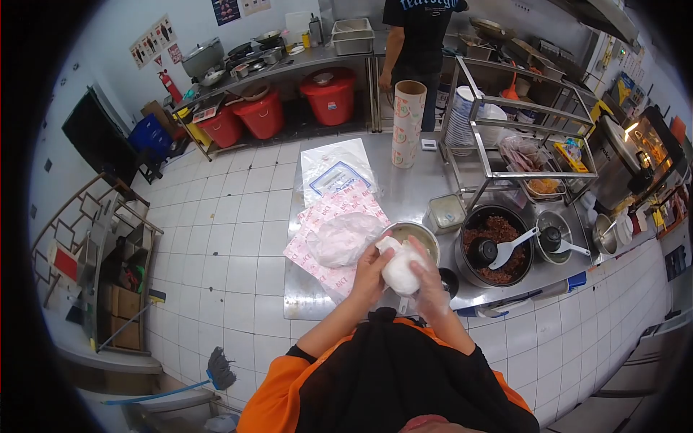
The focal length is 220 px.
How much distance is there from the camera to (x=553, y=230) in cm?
57.7

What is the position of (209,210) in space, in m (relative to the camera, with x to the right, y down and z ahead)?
(-1.616, -0.044, 1.827)

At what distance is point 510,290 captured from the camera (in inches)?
22.15

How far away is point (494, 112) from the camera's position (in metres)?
0.64

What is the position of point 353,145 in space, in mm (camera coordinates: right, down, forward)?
(-58, -274, 847)

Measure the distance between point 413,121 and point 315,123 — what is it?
1.65 metres

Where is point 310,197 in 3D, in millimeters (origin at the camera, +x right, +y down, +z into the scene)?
(-194, -61, 735)

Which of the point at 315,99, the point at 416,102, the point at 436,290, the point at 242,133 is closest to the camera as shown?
the point at 436,290

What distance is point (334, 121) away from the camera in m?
1.95

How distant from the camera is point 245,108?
5.404 feet

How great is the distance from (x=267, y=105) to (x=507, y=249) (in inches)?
80.84

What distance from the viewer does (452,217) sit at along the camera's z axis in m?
0.62

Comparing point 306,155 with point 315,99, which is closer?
point 306,155

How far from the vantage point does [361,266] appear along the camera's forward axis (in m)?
0.43

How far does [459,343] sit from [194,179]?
2887 mm

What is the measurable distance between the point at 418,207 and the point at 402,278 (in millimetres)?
634

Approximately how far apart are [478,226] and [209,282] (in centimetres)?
197.5

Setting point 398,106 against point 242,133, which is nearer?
point 398,106

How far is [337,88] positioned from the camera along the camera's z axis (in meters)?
1.64

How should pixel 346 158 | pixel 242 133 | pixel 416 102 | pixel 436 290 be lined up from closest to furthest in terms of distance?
pixel 436 290 < pixel 416 102 < pixel 346 158 < pixel 242 133

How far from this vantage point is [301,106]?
1836 millimetres

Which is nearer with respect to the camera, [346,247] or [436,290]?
[436,290]

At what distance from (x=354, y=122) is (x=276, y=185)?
101.0 centimetres
